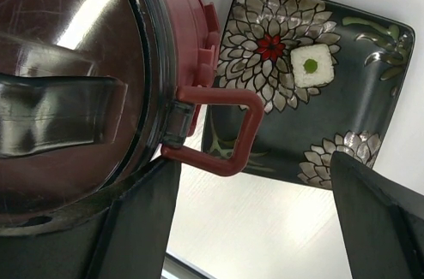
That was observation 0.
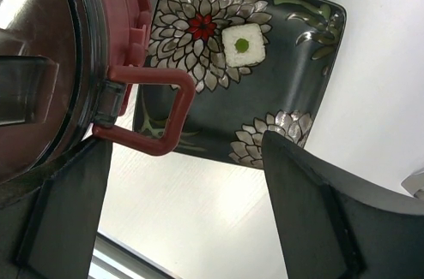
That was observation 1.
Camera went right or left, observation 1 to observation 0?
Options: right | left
left
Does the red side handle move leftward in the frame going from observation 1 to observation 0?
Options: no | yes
no
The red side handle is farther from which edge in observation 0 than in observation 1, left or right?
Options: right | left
left
